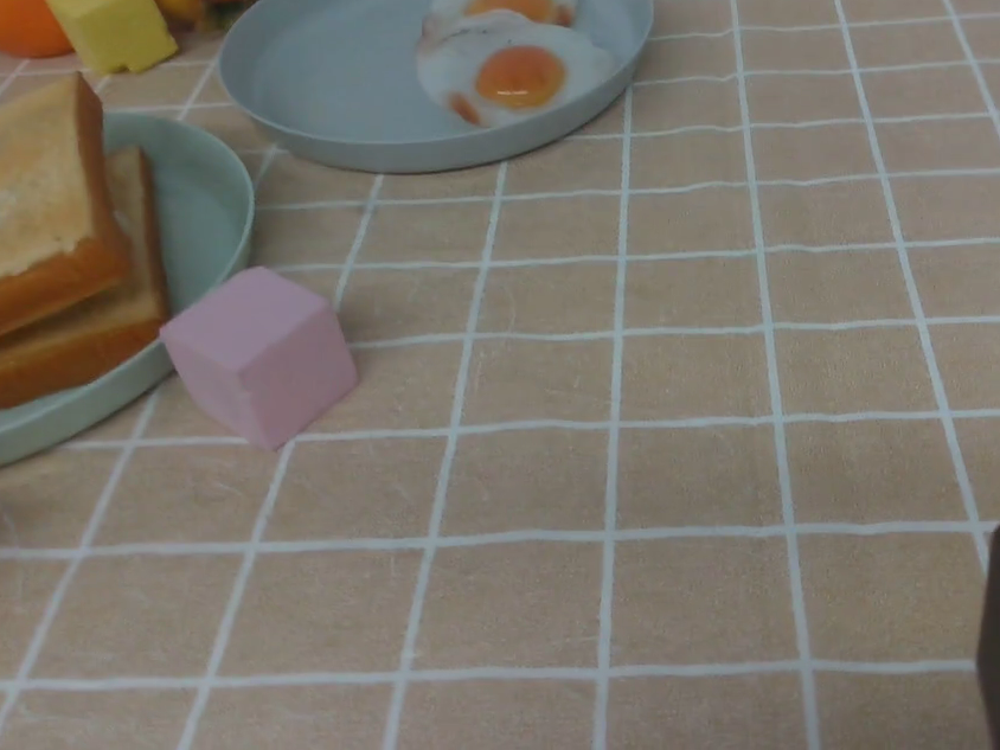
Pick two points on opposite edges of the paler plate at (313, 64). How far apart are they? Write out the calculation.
Actual span ≈ 18.3 cm
Opposite edges: (223, 81), (651, 28)
Span in pixels = √((651 - 223)² + (81 - 28)²) = 431 px
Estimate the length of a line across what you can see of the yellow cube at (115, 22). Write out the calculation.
Actual span ≈ 4.1 cm
Opposite edges: (73, 46), (154, 2)
Span in pixels = √((154 - 73)² + (46 - 2)²) = 92 px
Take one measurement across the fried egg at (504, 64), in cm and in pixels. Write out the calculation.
Actual span ≈ 7.3 cm
Opposite edges: (426, 91), (587, 37)
Span in pixels = √((587 - 426)² + (91 - 37)²) = 170 px
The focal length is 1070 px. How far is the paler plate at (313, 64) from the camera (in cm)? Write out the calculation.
Depth = focal length · actual span / span in pixels = 1070 · 18.3 / 431 = 45.4 cm
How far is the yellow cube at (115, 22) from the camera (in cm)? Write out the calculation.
Depth = focal length · actual span / span in pixels = 1070 · 4.1 / 92 = 47.7 cm
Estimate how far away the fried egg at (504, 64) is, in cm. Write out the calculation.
Depth = focal length · actual span / span in pixels = 1070 · 7.3 / 170 = 45.9 cm
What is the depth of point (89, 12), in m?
0.471
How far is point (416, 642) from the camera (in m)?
0.268
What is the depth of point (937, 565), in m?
0.274
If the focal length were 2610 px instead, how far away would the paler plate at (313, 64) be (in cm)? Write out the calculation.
Depth = focal length · actual span / span in pixels = 2610 · 18.3 / 431 = 110.8 cm
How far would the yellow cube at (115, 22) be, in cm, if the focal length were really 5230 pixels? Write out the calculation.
Depth = focal length · actual span / span in pixels = 5230 · 4.1 / 92 = 233.1 cm
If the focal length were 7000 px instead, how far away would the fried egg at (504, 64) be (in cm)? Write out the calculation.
Depth = focal length · actual span / span in pixels = 7000 · 7.3 / 170 = 300.6 cm
